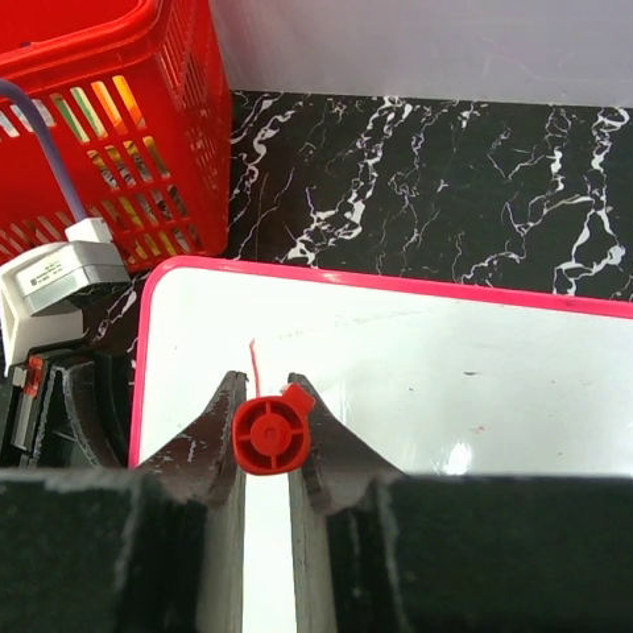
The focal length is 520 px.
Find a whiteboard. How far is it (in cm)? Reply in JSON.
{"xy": [458, 379], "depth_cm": 22.0}
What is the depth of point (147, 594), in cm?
4.0
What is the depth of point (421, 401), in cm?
22.5
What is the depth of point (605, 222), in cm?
42.1
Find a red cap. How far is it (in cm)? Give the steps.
Location: (269, 435)
Edges: (273, 396), (273, 474)
Size in pixels = 474 - 396 = 78 px
Real size ≈ 1.4 cm
Distance = focal length * real size / size in pixels = 520 * 1.4 / 78 = 9.3 cm
